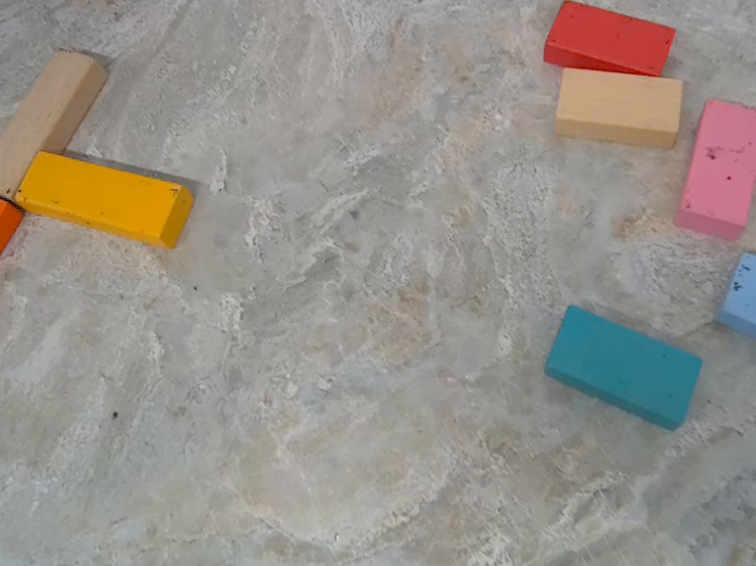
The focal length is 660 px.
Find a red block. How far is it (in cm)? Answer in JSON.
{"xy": [609, 37], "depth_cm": 34.7}
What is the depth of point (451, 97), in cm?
36.0
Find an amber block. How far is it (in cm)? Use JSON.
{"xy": [106, 198], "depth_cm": 34.2}
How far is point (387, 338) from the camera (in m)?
0.314
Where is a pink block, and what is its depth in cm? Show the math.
Pixel: (722, 169)
Edges: (708, 233), (739, 105)
Size in the image = √((739 − 708)² + (233 − 105)²) = 132 px
True size ≈ 6.4 cm
Depth = focal length × true size ÷ size in the image = 660 × 6.4 ÷ 132 = 32.0 cm
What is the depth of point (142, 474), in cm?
30.4
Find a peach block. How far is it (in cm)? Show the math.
Pixel: (619, 106)
Edges: (558, 101), (680, 115)
Size in the image = √((680 − 558)² + (115 − 101)²) = 123 px
True size ≈ 6.0 cm
Depth = focal length × true size ÷ size in the image = 660 × 6.0 ÷ 123 = 32.2 cm
